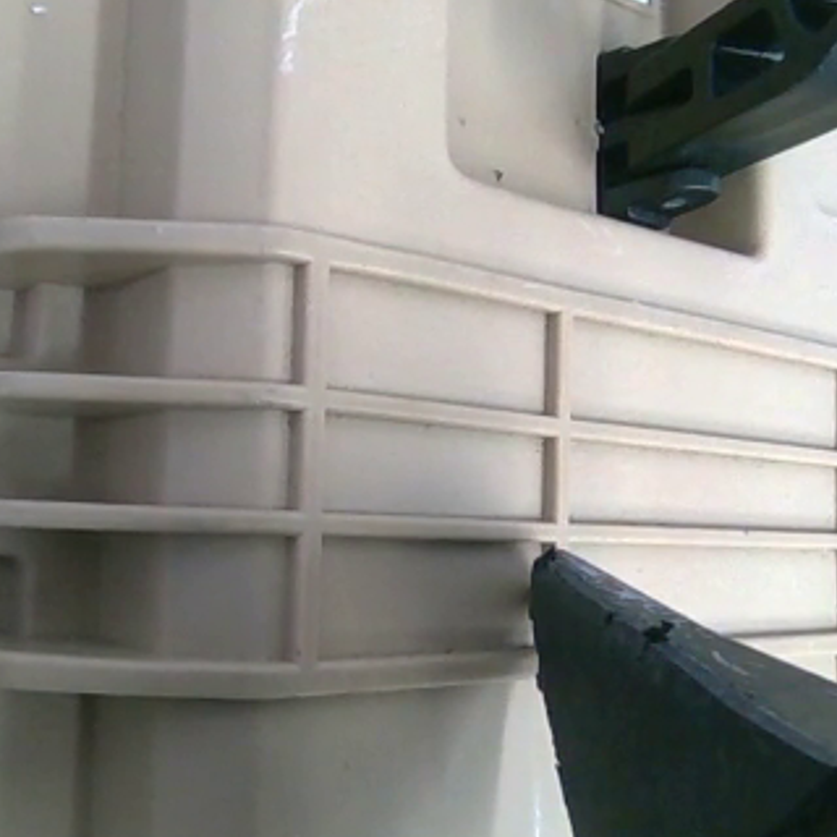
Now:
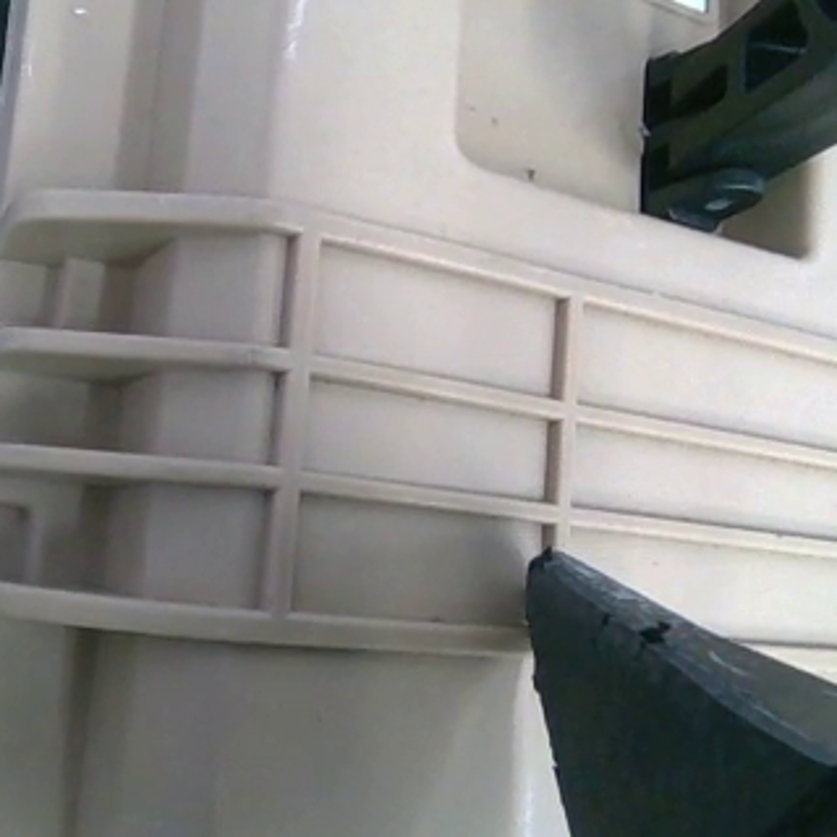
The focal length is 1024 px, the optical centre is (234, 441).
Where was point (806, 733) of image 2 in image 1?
on the gripper
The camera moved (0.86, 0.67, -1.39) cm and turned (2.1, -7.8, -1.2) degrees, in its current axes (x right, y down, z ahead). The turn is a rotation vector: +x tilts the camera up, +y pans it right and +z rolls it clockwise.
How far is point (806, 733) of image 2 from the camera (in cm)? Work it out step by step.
Same point in image 1: it moves with the camera, so can't triangulate
Depth ≈ 8.0 cm
